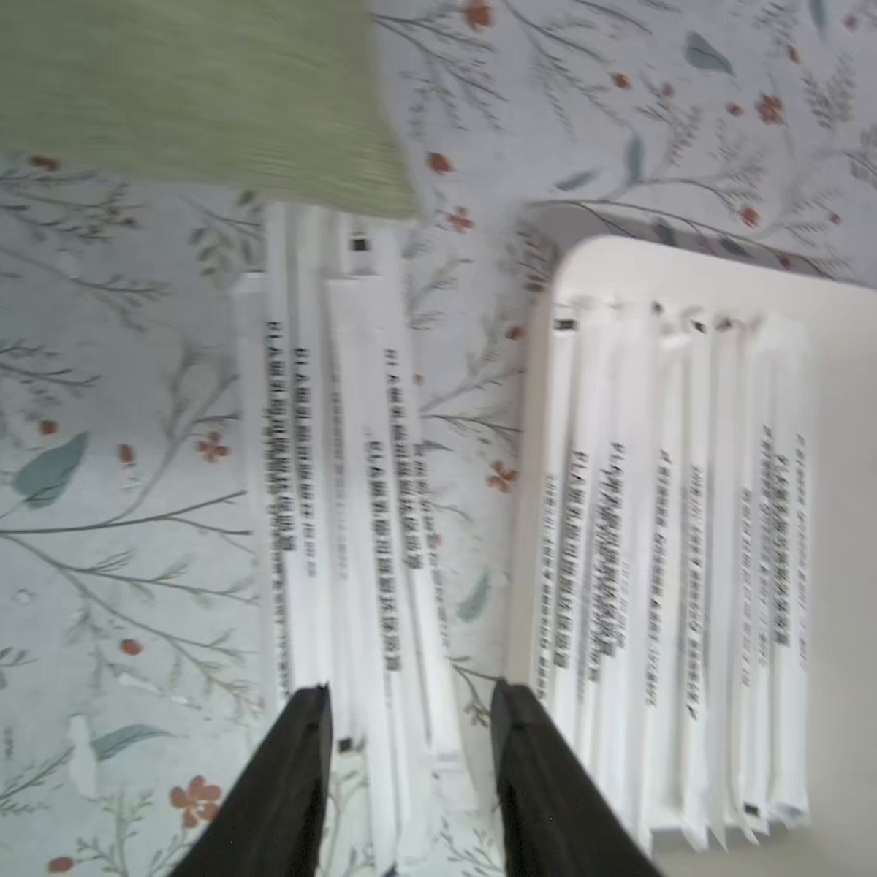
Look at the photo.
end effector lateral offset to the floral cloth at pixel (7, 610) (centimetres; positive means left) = 15.5
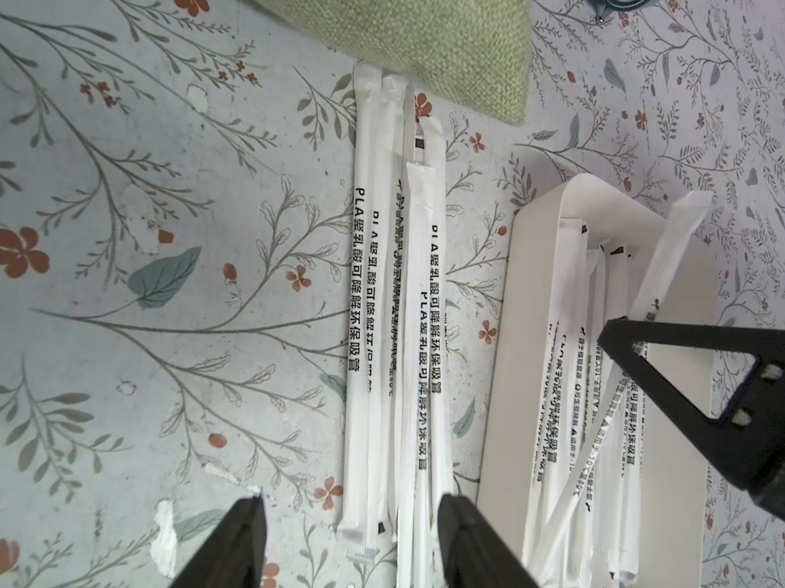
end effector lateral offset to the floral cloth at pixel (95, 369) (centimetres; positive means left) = 10.4
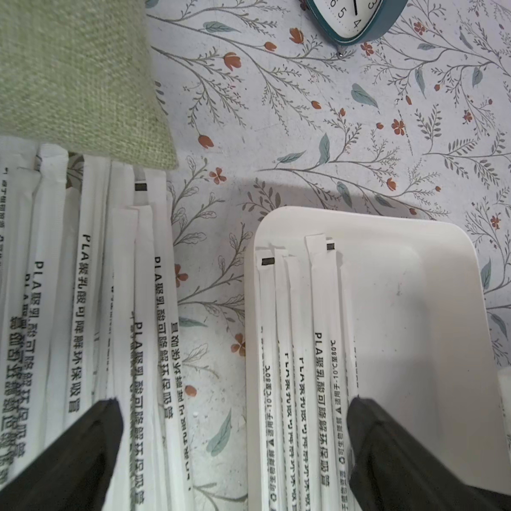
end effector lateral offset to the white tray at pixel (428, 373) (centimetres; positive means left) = -15.0
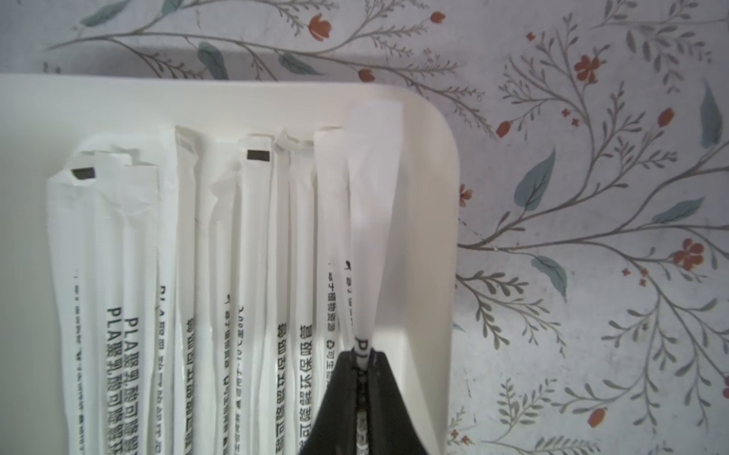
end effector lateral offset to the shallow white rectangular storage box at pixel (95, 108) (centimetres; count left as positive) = 11.9
